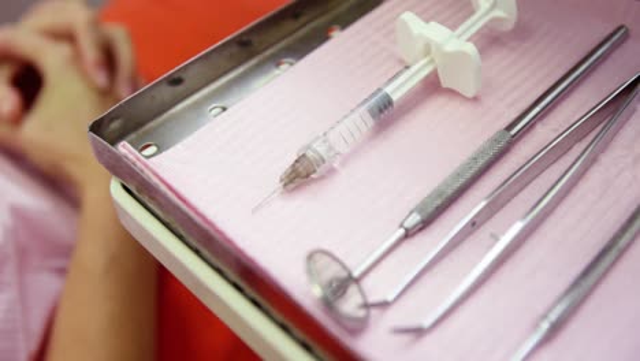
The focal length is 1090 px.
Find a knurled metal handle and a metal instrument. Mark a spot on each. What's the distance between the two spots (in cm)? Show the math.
Knurled metal handle: pixel (461, 179), depth: about 32.5 cm
Metal instrument: pixel (438, 198), depth: about 32.0 cm
Difference across the image: about 0.9 cm
Depth difference = 32.5 - 32.0 = 0.5 cm
Total distance = sqrt(difference across the image^2 + depth difference^2) = sqrt(0.9^2 + 0.5^2) = 1.0 cm
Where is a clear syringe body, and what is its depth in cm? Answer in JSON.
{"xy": [353, 126], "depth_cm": 34.2}
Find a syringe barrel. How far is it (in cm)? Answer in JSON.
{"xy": [349, 130], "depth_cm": 34.1}
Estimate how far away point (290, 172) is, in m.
0.327
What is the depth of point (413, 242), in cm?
31.4
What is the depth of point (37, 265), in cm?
45.8
